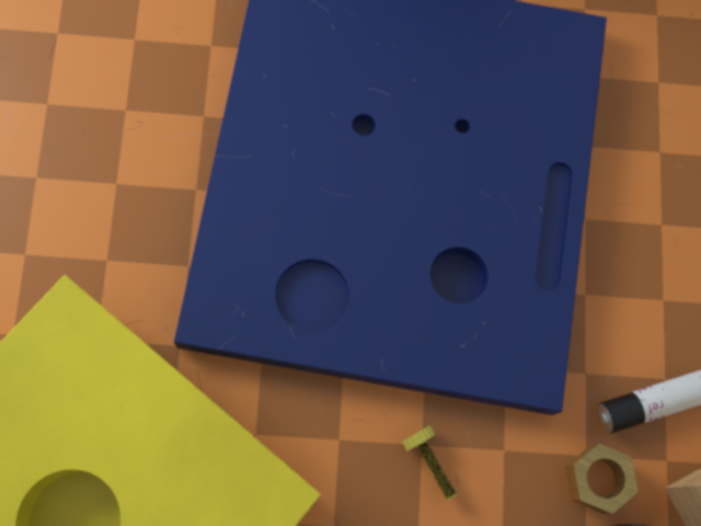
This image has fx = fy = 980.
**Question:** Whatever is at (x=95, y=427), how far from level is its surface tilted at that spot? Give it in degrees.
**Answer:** 0

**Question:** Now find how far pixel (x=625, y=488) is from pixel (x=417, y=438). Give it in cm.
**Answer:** 9

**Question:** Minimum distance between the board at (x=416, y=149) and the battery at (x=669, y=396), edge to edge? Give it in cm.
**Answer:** 2

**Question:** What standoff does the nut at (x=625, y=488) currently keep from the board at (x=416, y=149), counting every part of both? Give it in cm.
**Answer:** 2

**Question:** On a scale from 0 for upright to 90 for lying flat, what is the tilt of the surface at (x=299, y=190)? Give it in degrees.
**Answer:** 90

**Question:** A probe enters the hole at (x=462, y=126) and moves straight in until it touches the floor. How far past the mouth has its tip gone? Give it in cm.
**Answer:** 1

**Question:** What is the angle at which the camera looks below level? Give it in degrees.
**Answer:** 75

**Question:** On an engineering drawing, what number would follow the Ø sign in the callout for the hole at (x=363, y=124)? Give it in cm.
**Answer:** 1

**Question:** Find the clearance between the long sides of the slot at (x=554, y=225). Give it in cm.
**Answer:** 1

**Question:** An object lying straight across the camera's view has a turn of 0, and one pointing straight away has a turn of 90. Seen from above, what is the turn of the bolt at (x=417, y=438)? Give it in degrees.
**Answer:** 61

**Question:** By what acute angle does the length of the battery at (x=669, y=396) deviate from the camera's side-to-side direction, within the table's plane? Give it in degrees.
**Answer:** 18

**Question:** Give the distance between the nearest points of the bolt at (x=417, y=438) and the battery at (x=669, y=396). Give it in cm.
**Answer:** 7

